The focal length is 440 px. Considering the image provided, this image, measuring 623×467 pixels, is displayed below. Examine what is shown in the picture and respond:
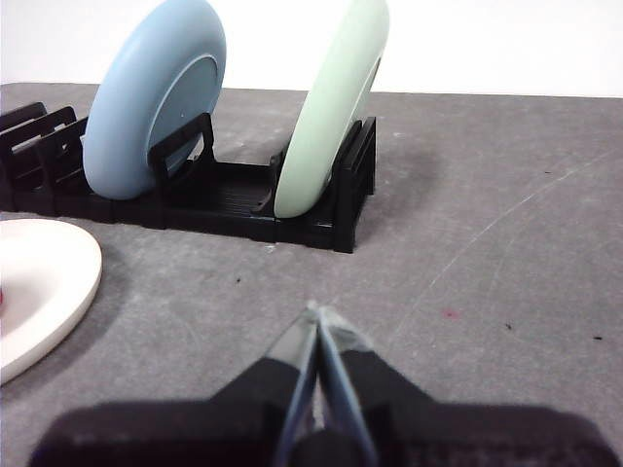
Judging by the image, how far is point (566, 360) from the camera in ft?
0.86

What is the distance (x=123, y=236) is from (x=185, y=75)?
155 mm

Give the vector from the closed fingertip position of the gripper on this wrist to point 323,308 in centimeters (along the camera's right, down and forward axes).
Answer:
(0.3, 2.8, 17.5)

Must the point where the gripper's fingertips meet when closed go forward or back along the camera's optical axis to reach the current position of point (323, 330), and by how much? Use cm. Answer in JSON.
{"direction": "back", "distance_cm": 2.3}

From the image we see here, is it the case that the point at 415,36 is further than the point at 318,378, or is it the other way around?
the point at 415,36

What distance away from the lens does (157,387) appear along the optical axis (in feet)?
0.85

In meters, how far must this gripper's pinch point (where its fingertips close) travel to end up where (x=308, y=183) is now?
0.18

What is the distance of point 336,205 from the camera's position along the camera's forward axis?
0.35 meters

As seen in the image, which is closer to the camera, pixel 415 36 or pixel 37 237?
pixel 37 237

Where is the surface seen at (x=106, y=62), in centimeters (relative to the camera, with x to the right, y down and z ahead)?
(-41.2, -32.9, 85.6)

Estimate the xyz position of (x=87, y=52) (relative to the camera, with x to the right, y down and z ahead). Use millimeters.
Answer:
(-450, -350, 854)

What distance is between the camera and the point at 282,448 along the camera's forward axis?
7.6 cm

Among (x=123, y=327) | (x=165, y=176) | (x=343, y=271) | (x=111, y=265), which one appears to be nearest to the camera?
(x=123, y=327)

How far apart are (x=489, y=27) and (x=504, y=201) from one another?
1.232 ft

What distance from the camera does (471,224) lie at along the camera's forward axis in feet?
1.28

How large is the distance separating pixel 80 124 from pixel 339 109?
0.30 metres

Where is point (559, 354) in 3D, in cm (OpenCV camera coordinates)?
(14.5, 7.4, 26.6)

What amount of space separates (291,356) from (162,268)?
0.951ft

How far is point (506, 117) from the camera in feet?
2.00

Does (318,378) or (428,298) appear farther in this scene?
(428,298)

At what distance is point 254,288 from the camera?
332 millimetres

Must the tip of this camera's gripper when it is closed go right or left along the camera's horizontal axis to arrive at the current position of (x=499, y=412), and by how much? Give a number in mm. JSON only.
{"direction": "right", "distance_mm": 23}

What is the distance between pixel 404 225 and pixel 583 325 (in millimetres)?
160

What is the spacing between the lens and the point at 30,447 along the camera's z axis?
0.23 meters

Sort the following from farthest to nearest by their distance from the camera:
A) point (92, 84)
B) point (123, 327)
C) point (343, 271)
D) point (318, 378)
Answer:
1. point (92, 84)
2. point (343, 271)
3. point (123, 327)
4. point (318, 378)

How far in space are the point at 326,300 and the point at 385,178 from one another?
0.20 m

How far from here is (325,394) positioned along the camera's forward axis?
0.365 feet
